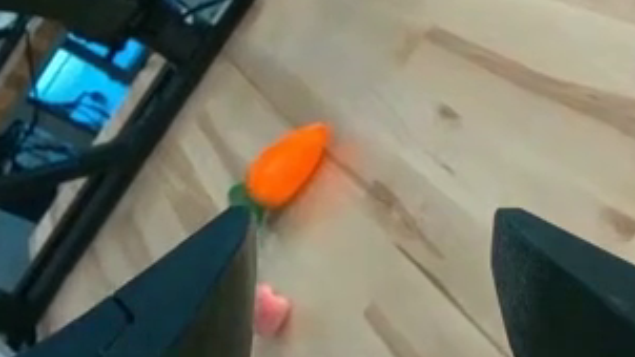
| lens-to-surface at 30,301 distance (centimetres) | 78.0 |
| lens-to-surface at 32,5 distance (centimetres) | 61.3 |
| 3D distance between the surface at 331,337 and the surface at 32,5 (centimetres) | 41.2 |
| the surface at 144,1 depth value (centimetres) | 70.5 |
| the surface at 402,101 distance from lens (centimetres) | 46.9 |
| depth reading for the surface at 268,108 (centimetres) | 60.6 |
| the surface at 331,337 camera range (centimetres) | 43.0 |
